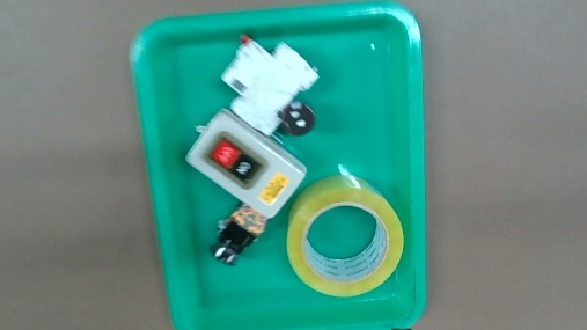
grip width for the tape at (356, 275) (cm): 11.1
point-to-point distance the green tray at (362, 45)–the tape at (356, 275) (cm): 22.3
the tape at (356, 275) z distance from camera (cm): 44.3
